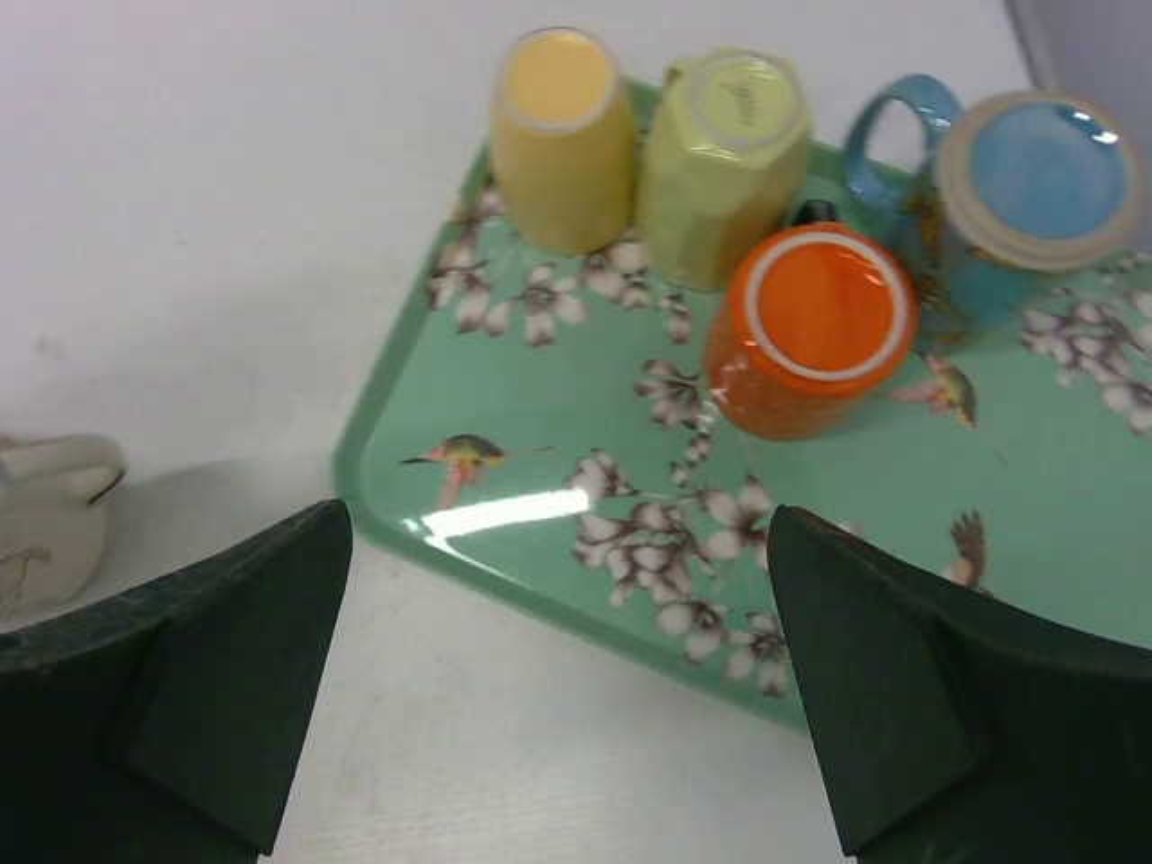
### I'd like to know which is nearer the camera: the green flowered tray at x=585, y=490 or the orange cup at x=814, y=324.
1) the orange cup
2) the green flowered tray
1

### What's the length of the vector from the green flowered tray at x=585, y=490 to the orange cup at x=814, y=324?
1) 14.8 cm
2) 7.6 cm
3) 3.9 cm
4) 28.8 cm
1

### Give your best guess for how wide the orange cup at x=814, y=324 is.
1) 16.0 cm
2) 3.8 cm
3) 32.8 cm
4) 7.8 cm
4

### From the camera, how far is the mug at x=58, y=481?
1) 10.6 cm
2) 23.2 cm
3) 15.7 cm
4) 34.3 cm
4

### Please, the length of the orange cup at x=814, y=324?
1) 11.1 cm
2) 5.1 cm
1

